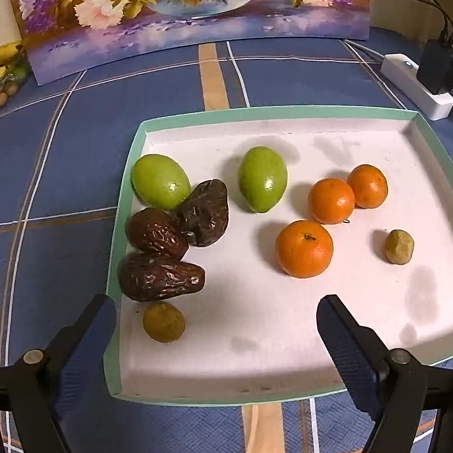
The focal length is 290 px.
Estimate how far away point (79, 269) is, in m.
0.210
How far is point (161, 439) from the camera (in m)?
0.141
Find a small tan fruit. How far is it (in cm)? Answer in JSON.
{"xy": [400, 244], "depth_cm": 16.9}
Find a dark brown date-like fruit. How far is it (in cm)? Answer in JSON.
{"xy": [146, 278], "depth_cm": 17.1}
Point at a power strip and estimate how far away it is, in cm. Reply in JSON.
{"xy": [398, 67], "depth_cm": 28.4}
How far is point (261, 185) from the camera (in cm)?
19.9
